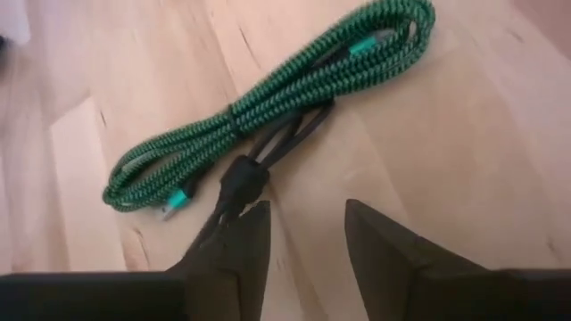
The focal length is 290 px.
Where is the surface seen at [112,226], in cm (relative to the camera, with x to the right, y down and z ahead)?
(-9.6, 3.6, 16.2)

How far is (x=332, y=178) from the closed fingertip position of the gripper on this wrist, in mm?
21

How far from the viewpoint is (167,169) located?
13.8 cm

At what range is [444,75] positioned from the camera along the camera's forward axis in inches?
4.45

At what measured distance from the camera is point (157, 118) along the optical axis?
0.533ft

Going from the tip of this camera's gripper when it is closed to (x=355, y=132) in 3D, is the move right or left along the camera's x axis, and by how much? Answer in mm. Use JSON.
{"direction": "right", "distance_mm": 20}

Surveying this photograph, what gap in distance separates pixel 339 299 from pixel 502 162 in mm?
79

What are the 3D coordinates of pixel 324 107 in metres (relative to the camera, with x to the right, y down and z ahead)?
(0.018, -0.024, 0.124)

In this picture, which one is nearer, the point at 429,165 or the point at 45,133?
the point at 429,165

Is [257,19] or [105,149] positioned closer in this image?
[257,19]

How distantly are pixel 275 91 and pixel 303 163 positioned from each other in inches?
1.34

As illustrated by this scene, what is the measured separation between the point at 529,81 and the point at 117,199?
0.608ft

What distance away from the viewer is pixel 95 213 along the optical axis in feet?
0.552

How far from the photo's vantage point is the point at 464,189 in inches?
4.13

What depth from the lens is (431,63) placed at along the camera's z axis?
4.55 inches

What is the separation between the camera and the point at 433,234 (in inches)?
4.18

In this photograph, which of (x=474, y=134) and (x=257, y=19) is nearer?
(x=474, y=134)

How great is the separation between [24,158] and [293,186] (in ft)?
0.655

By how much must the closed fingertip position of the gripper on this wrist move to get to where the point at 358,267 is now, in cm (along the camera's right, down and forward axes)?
(1.4, 1.5, -1.7)

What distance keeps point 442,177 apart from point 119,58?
19.2cm

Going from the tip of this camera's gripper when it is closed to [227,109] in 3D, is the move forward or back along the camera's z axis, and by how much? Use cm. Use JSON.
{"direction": "forward", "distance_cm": 2.4}

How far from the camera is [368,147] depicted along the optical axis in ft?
0.391

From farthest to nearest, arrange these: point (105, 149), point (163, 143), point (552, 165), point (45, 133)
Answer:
point (45, 133), point (105, 149), point (163, 143), point (552, 165)

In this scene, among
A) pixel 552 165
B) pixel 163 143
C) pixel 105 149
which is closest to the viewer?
pixel 552 165

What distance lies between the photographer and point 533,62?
0.339 ft

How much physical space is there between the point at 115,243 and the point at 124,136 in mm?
61

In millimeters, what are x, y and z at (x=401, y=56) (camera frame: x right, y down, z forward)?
(46, -41, 110)
